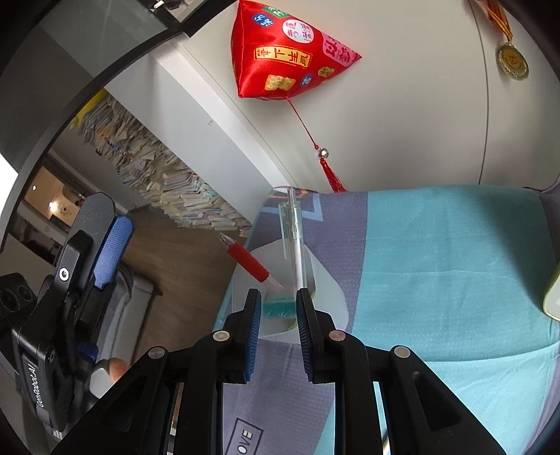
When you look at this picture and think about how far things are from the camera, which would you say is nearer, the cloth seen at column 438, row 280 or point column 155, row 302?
the cloth seen at column 438, row 280
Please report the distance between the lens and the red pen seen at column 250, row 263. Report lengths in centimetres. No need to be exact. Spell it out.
sixteen centimetres
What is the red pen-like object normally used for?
Writing or marking
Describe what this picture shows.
A black robot gripper is above a table with a teal and greyish-purple covering, where a whitish cup holds pens, and a red decoration with a tassel hangs against a pale wall behind.
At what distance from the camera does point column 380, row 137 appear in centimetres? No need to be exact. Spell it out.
thirty-eight centimetres
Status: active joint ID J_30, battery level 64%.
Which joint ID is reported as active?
J_30
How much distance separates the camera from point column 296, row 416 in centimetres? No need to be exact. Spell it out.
sixteen centimetres
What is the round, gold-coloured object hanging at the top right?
It looks like a medal.
